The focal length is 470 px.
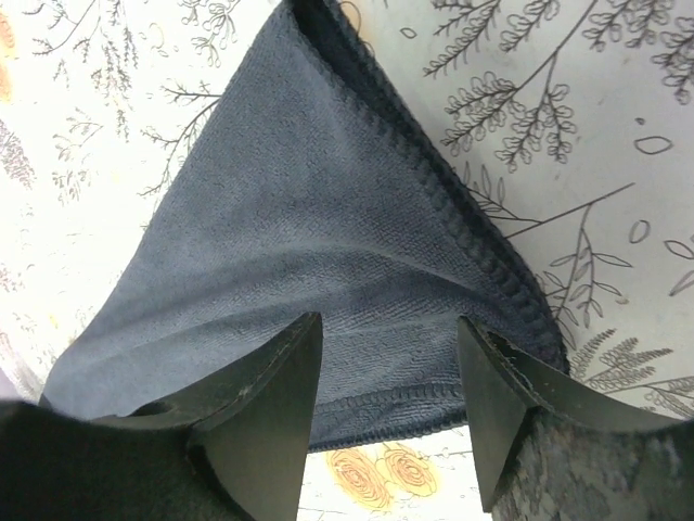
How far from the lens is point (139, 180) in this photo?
0.812 feet

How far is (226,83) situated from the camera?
0.176 m

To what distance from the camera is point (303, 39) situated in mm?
141

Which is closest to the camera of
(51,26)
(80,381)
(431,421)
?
(431,421)

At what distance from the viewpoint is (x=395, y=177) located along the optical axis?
0.142 m

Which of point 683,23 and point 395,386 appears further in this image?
point 395,386

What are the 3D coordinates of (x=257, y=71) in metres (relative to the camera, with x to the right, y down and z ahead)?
(-0.030, -0.063, 0.161)

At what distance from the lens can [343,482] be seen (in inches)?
9.76

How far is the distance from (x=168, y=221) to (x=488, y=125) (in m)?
0.169

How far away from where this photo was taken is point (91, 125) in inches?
9.99

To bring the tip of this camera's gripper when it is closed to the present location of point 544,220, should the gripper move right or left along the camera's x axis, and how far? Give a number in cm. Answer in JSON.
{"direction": "right", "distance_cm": 3.8}

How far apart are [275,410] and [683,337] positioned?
9.9 cm

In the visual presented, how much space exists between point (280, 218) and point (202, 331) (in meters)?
0.106

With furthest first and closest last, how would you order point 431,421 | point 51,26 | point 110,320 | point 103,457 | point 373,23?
1. point 110,320
2. point 51,26
3. point 431,421
4. point 373,23
5. point 103,457

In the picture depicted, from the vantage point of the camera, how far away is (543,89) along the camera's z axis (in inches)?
4.21

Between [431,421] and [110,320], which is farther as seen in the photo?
[110,320]

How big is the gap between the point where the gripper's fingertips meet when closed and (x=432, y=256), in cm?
2.4

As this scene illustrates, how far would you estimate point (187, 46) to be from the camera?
0.596 feet

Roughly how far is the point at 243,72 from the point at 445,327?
0.366ft

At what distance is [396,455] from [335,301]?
0.082 meters

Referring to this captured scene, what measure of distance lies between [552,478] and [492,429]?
3.7 centimetres

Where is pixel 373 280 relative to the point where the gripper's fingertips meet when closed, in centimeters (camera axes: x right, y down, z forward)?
(-0.4, -1.2, 1.6)

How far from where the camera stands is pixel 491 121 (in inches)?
4.65

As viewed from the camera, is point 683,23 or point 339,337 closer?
point 683,23

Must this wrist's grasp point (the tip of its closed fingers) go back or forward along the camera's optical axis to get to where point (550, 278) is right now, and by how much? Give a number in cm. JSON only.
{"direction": "back", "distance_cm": 2.3}

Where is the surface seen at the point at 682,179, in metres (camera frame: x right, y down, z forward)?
(0.073, -0.018, 0.096)

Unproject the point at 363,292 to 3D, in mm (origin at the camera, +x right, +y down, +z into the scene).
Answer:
(6, 11, 169)
